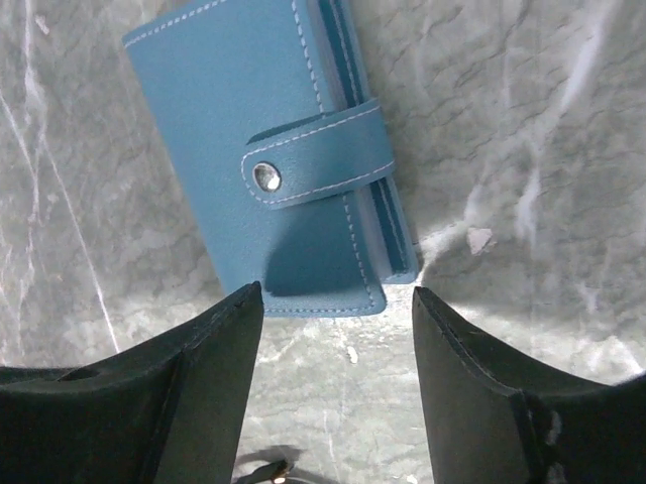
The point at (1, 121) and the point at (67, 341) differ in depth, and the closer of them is the point at (1, 121).
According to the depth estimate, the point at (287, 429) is 221 millimeters from the camera.
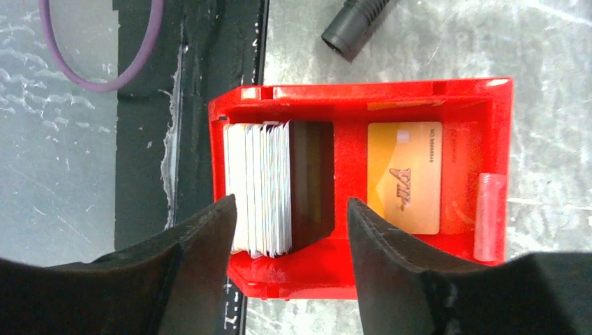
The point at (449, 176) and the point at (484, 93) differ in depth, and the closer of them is the point at (484, 93).
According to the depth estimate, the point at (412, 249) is 82 millimeters from the camera.
